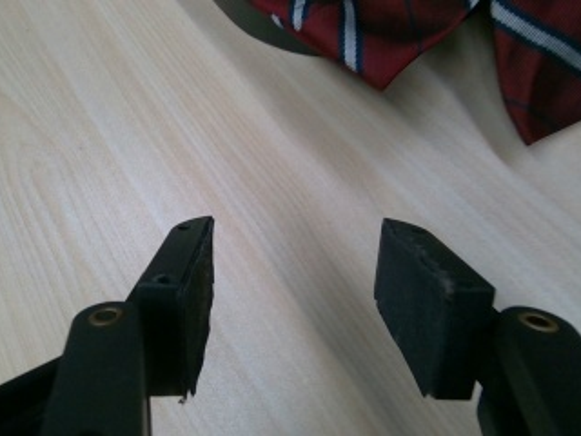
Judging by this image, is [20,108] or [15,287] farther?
[20,108]

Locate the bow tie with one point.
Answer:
[382, 29]

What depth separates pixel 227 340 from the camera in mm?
147

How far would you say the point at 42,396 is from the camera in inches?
2.36

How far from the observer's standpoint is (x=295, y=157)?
159mm

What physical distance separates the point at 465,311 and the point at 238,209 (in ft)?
0.34

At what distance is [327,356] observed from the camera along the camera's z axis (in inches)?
5.54

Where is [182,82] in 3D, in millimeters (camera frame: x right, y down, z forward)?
(-49, -62, 176)

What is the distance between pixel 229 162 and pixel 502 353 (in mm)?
122

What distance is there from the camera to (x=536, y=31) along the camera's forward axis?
12.9 centimetres

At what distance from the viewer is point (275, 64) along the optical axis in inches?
6.69

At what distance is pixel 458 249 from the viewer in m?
0.14

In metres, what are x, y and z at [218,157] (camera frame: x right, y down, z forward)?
(-0.030, -0.026, 0.164)

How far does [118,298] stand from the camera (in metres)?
0.16

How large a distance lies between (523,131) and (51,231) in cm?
19.1

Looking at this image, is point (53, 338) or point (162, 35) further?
point (162, 35)

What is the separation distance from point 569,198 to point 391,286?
0.09 meters

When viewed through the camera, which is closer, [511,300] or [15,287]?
[511,300]
